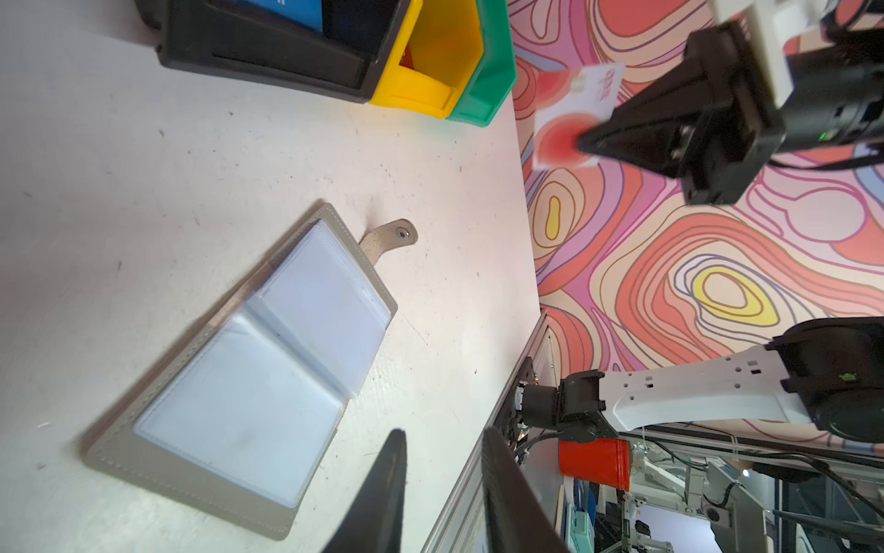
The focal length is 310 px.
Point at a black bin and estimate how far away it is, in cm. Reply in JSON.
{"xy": [231, 39], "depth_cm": 13.4}
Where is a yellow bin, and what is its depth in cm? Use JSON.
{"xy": [440, 33], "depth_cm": 29.0}
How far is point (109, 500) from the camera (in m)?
0.119
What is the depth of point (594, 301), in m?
0.728
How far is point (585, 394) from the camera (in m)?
0.444
